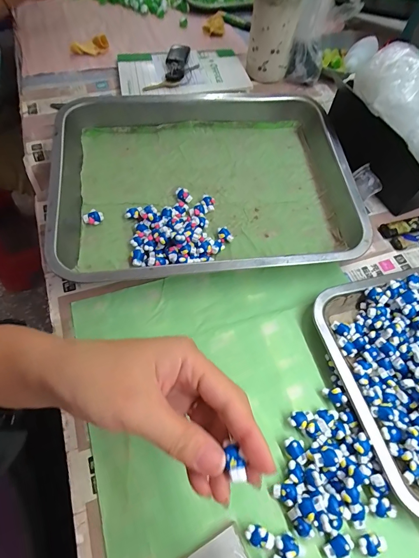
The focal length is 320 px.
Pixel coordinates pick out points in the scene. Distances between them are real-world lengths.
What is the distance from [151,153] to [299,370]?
333mm

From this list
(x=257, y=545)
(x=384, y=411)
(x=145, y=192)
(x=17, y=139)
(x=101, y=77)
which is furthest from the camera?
(x=17, y=139)

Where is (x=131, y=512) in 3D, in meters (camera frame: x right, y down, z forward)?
(-0.061, 0.182, 0.251)

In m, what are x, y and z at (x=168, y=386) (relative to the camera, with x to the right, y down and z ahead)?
(-0.024, 0.064, 0.191)

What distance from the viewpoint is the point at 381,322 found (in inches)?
12.84

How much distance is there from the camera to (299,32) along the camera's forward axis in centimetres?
46.9

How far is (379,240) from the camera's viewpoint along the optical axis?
40.3 cm

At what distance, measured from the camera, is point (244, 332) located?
0.34 metres

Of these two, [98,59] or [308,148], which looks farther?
[98,59]

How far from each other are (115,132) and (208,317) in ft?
1.00

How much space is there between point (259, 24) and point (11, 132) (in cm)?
64.7

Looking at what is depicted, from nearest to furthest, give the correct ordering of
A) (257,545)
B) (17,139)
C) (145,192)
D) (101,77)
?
(257,545), (145,192), (101,77), (17,139)

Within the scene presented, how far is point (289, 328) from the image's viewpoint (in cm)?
33.9

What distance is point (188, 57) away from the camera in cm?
51.2

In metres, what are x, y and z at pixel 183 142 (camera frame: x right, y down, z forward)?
(-0.037, -0.192, 0.453)

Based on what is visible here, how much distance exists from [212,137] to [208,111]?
37 millimetres

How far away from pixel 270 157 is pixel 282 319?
243mm

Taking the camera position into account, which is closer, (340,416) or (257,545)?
(257,545)

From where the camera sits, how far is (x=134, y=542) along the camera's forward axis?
243 millimetres

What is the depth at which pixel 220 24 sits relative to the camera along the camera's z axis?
1.953 feet

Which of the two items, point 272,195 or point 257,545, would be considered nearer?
point 257,545

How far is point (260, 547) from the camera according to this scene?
245 mm

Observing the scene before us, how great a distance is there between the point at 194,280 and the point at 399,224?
0.878ft
